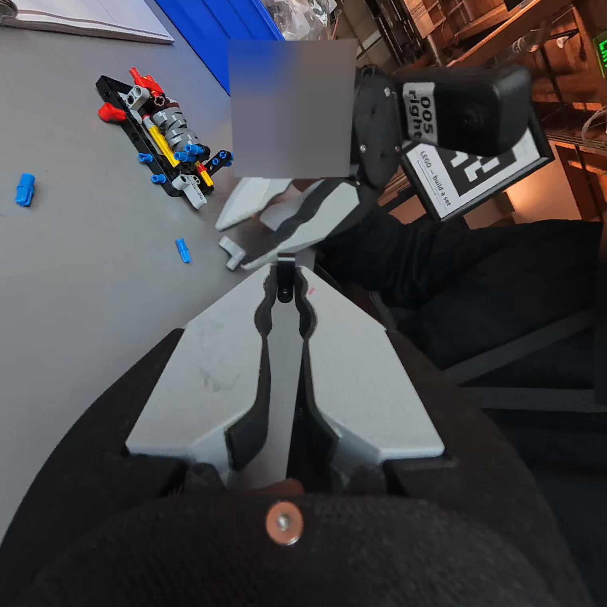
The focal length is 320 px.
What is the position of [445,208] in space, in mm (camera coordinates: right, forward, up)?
(377, 873, 251)

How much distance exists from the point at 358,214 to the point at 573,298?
0.705 ft

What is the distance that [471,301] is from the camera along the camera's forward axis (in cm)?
34.2

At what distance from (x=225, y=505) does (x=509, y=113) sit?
0.717ft

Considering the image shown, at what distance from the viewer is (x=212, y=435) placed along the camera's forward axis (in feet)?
0.215

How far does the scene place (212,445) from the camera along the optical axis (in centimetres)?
6.5

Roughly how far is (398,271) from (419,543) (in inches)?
17.32

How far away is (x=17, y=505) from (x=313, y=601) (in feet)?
0.311

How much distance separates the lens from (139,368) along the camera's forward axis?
0.080 m

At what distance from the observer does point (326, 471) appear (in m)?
0.246

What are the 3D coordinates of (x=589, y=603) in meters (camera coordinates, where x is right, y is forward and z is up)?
(0.040, 0.048, -0.042)

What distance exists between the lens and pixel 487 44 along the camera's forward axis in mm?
3458

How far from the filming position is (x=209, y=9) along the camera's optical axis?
1.344 feet

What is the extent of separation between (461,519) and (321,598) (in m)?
0.027

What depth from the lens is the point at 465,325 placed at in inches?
12.91

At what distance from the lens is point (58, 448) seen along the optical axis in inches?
2.44

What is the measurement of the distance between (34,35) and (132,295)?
18.2 centimetres

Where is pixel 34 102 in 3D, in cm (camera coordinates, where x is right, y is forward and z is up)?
(-14.2, 16.1, 10.6)
